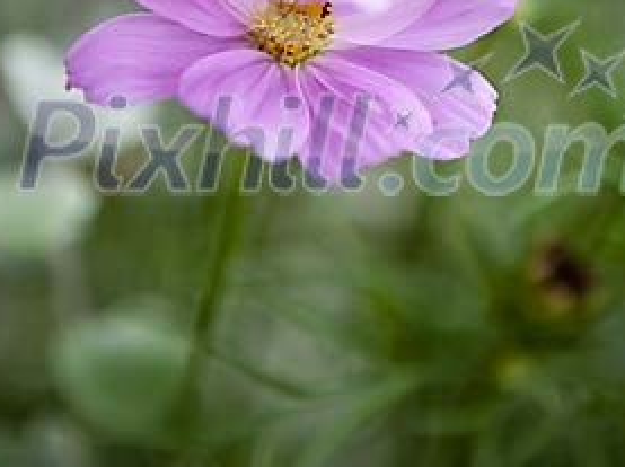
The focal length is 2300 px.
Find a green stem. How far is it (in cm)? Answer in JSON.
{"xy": [219, 258], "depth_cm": 34.0}
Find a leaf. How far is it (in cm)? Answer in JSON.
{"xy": [122, 371], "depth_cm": 41.1}
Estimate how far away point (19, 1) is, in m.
0.537
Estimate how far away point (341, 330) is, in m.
0.414
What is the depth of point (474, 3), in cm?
28.0
